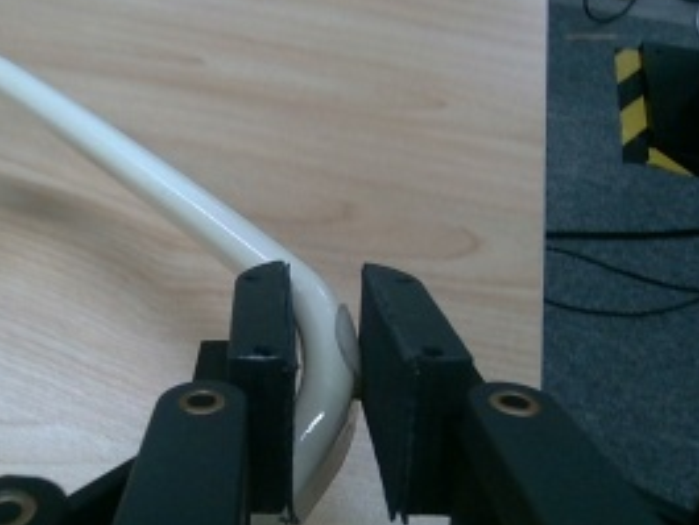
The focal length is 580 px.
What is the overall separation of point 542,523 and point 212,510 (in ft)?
0.10

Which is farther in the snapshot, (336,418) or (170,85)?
(170,85)

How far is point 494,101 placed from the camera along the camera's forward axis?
23.5 cm

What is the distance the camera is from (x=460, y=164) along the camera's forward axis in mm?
214

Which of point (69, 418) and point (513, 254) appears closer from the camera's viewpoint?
point (69, 418)

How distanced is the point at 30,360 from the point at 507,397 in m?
0.14

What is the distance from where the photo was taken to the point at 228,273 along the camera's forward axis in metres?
0.18

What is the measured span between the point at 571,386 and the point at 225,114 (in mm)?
770

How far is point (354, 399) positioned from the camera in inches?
3.89

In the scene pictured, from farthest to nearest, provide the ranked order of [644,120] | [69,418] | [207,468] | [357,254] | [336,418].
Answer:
1. [644,120]
2. [357,254]
3. [69,418]
4. [336,418]
5. [207,468]

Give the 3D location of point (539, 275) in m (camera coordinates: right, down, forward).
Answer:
(0.059, 0.004, 0.192)

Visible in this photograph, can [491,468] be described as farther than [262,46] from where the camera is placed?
No

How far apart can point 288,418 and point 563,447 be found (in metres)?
0.03

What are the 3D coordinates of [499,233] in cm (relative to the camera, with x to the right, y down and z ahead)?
(4.9, -1.0, 19.9)

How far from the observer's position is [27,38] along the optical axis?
0.23m

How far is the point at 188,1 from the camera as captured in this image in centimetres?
24.9

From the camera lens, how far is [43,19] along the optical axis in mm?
232

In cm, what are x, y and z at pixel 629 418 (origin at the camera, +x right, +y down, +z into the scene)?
(38.1, 21.6, 84.1)

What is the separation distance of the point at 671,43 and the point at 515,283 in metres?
1.35

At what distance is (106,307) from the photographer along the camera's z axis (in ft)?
0.54

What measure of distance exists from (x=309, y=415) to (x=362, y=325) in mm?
19

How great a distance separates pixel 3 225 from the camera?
0.17 m

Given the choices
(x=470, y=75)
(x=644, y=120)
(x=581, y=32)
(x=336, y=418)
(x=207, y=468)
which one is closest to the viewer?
(x=207, y=468)
